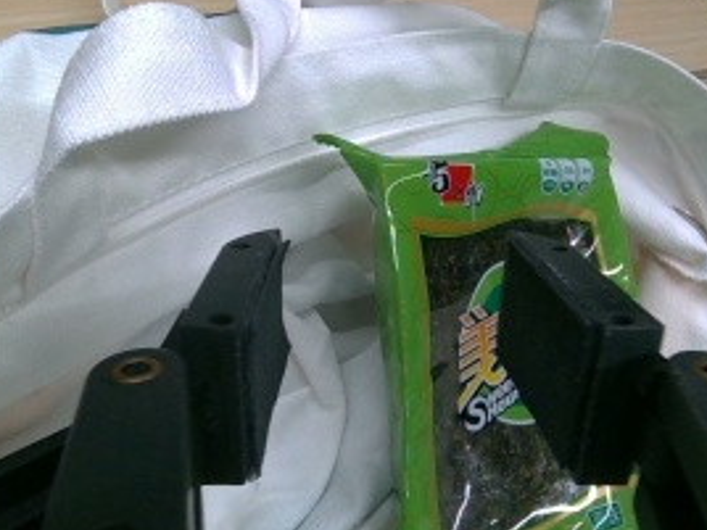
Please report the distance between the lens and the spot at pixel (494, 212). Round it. 17 cm
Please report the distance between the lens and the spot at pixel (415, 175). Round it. 16 cm
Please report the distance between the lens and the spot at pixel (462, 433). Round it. 16 cm
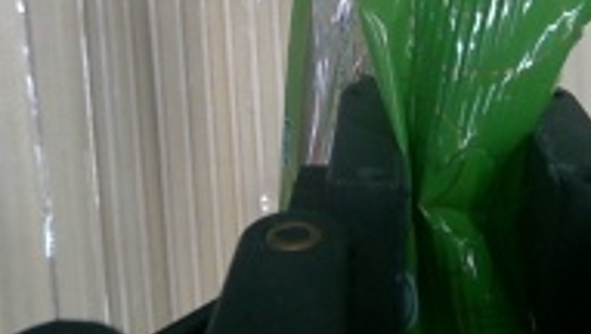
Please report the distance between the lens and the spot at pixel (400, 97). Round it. 8 cm
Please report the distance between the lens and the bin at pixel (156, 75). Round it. 29 cm
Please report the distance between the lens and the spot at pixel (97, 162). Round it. 30 cm
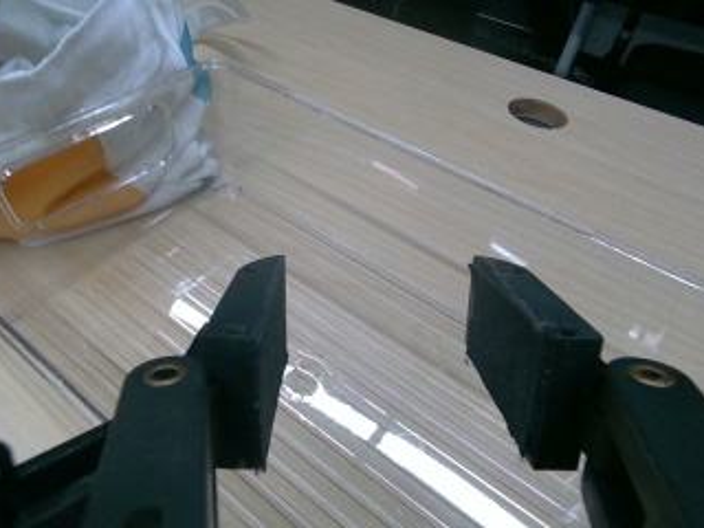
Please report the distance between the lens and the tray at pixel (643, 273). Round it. 28 cm
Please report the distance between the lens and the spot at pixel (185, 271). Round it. 25 cm
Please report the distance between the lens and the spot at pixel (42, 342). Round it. 21 cm
